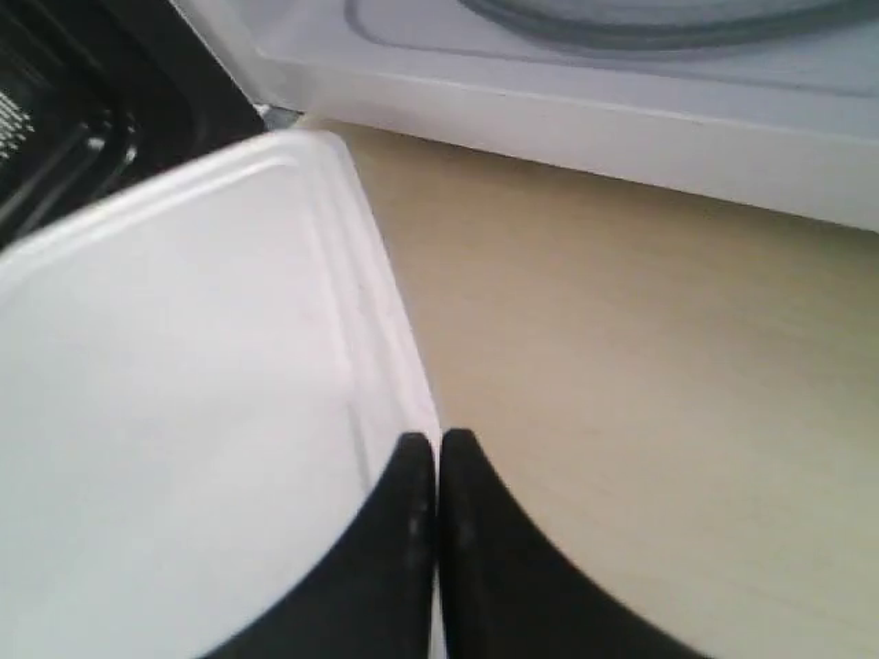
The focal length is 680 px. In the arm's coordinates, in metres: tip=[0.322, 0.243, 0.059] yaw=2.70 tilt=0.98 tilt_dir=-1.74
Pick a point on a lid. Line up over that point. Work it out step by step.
Lid: pixel (177, 413)
Spot straight below the gripper: (531, 564)
Error right in the image: about -0.110 m
Error up in the image: about 0.050 m
Image right, in the arm's axes = (cos(yaw), sin(yaw)) = (cos(2.70), sin(2.70)) = (-0.904, 0.427)
Image up, in the arm's axes = (-sin(yaw), cos(yaw)) = (-0.427, -0.904)
Move = error right * image right + error up * image up = -0.110 * (-0.904, 0.427) + 0.050 * (-0.427, -0.904) = (0.078, -0.092) m
Target = tip + move = (0.322, 0.243) + (0.078, -0.092) = (0.400, 0.151) m
Distance to move = sqrt(0.078^2 + (-0.092)^2) = 0.121 m
Lined up already (within 0.02 m)? 0.121 >= 0.02, so no
